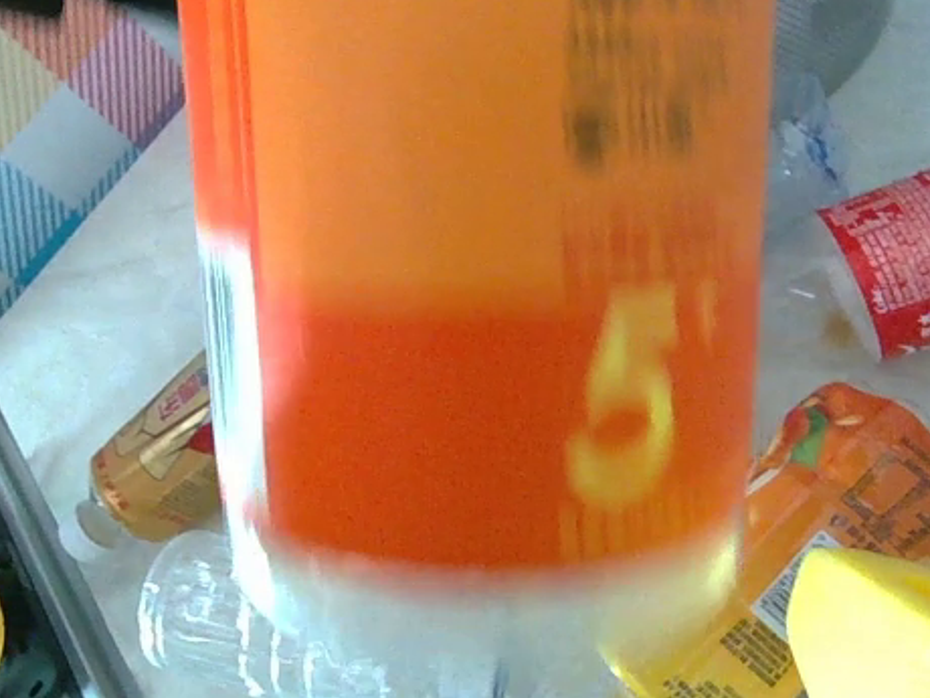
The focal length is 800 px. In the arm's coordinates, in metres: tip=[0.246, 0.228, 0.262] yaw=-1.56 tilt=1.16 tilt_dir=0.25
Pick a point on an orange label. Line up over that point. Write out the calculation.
Orange label: pixel (480, 29)
Where the gripper would land: (391, 595)
Offset right in the picture ≈ 0.035 m
Offset up in the picture ≈ 0.025 m
Picture right, in the arm's axes = (cos(yaw), sin(yaw)) = (cos(-1.56), sin(-1.56)) = (0.011, -1.000)
Picture up, in the arm's axes = (-sin(yaw), cos(yaw)) = (1.000, 0.011)
Move = offset right * picture right + offset up * picture up = 0.035 * (0.011, -1.000) + 0.025 * (1.000, 0.011) = (0.025, -0.035) m
New position = tip + move = (0.246, 0.228) + (0.025, -0.035) = (0.271, 0.193) m
Length of the move = sqrt(0.025^2 + (-0.035)^2) = 0.043 m
Already lined up (within 0.02 m)? 0.043 >= 0.02, so no
